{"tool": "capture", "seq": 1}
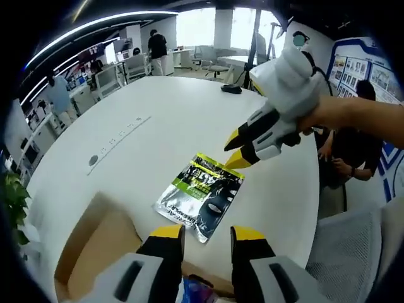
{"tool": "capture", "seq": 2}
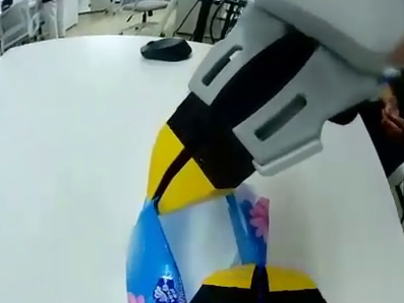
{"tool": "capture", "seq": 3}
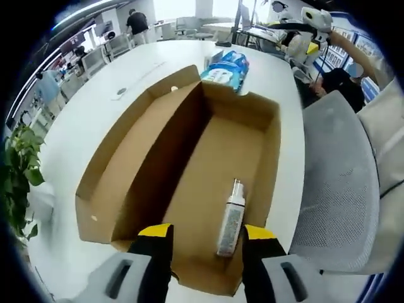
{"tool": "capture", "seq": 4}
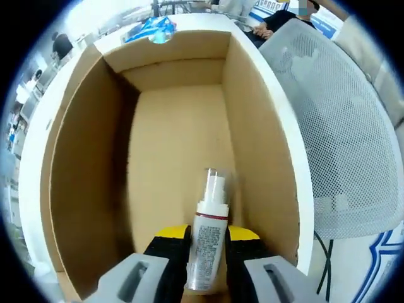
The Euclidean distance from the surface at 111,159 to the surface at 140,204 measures 64 mm.
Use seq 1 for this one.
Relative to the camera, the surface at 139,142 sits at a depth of 334 mm.
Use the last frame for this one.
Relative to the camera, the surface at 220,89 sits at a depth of 167 mm.
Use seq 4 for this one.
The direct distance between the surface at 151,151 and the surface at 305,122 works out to 255 mm.
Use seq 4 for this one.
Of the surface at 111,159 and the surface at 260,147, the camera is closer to the surface at 260,147.
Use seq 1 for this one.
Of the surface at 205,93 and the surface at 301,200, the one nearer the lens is the surface at 301,200.
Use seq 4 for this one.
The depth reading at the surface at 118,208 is 121 mm.
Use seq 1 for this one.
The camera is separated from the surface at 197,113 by 418 mm.
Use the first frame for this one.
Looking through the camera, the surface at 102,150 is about 314 mm away.
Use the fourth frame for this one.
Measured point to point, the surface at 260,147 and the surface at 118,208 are 155 mm apart.
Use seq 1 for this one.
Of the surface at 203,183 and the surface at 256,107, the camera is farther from the surface at 256,107.
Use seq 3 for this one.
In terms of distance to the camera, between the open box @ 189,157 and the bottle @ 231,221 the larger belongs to the open box.
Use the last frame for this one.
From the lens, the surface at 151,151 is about 140 mm away.
